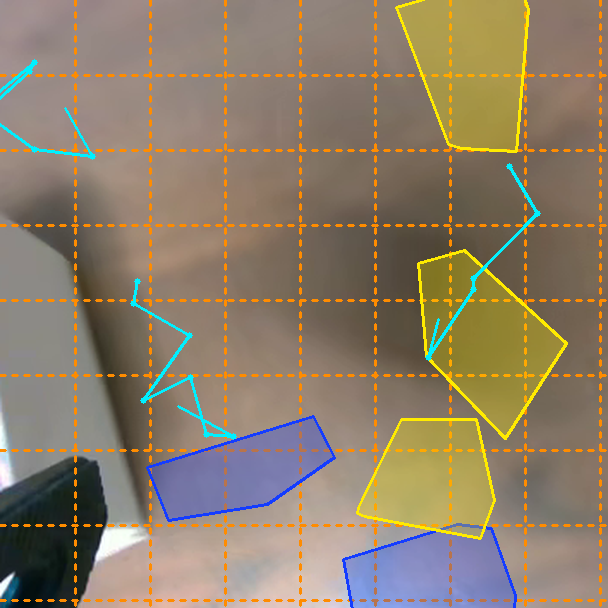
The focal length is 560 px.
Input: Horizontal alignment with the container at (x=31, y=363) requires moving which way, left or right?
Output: Left
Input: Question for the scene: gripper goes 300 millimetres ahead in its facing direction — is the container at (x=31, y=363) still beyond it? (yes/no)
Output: No
